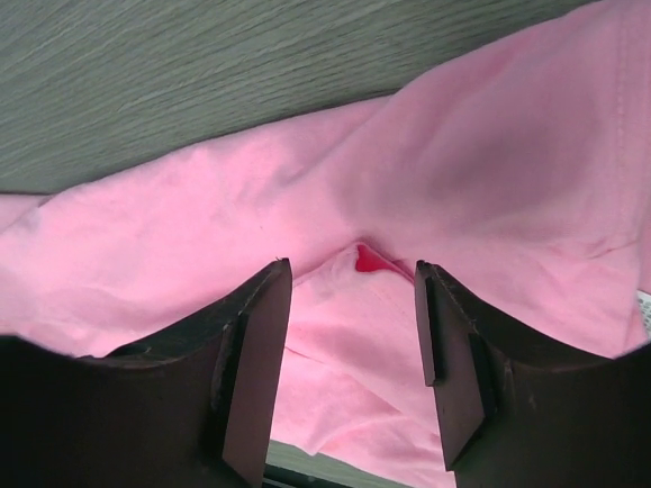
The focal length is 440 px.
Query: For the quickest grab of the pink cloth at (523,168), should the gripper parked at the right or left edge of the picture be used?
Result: right
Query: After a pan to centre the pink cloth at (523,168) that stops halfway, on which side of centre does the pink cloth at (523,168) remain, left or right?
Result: right
